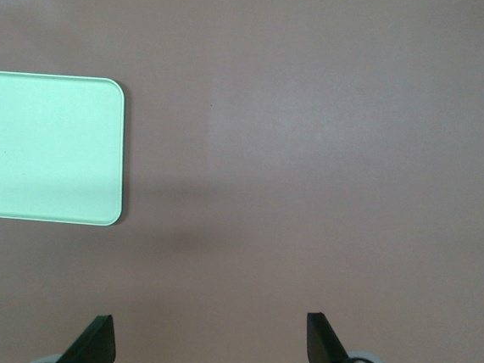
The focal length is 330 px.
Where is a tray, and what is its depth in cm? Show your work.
Location: (41, 136)
Endpoints: (35, 220), (44, 75)
Size in the image = √((44 - 35)² + (220 - 75)²) = 145 px
Actual size ≈ 26.8 cm
Distance from the camera = focal length · actual size / size in the image = 330 · 26.8 / 145 = 61.0 cm
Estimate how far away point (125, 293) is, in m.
0.641
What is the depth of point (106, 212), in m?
0.613
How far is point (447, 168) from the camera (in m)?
0.581
